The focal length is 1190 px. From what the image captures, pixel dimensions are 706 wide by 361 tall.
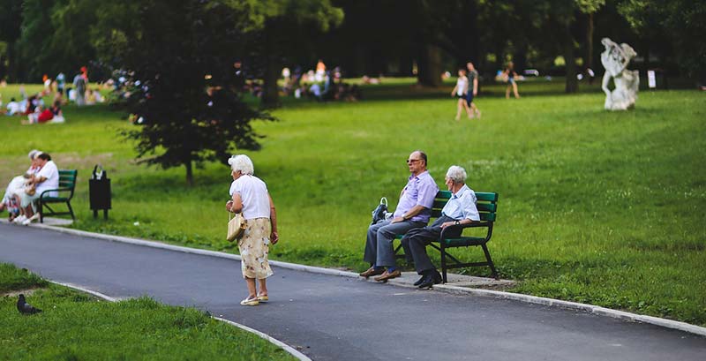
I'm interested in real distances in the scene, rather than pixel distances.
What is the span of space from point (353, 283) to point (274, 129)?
28032 mm

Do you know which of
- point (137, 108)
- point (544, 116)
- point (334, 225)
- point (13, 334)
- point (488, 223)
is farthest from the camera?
point (544, 116)

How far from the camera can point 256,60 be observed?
97.5ft

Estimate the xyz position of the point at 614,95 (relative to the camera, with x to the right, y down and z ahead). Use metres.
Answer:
(8.13, -2.63, 36.84)

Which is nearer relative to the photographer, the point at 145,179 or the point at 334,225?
the point at 334,225

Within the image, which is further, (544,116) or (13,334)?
(544,116)

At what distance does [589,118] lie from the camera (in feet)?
115

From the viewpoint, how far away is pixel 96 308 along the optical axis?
11656 mm

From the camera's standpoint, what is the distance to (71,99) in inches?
2766

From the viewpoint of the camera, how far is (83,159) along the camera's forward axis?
3528 cm

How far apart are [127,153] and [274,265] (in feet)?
70.9

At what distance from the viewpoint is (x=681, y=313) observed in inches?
428

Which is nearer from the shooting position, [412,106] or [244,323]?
[244,323]

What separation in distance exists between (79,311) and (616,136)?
68.6ft

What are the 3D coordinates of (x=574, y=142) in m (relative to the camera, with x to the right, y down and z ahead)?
(5.58, -0.95, 29.80)

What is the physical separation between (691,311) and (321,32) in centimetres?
4866

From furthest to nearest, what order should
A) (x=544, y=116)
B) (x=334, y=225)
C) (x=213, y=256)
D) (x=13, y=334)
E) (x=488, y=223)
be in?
(x=544, y=116) > (x=334, y=225) > (x=213, y=256) > (x=488, y=223) > (x=13, y=334)

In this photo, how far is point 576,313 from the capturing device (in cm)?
1136

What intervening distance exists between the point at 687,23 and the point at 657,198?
3.20 metres

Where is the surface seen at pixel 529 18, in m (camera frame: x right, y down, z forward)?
(8.23, -7.55, 55.12)

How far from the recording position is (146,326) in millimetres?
10516

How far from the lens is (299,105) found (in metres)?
56.9

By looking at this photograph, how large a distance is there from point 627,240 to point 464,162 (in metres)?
11.4
